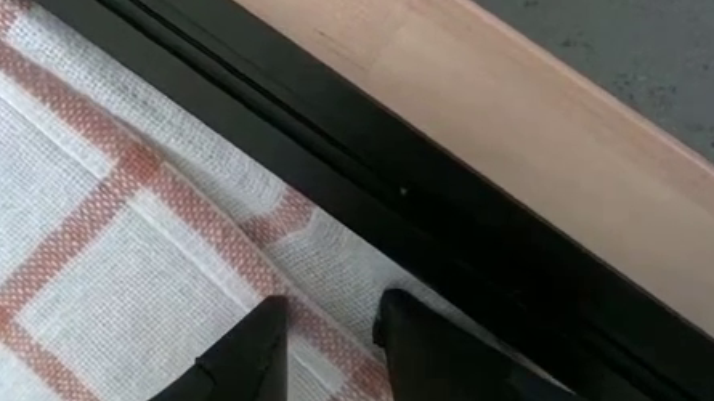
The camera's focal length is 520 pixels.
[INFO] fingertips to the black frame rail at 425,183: 3.4 cm
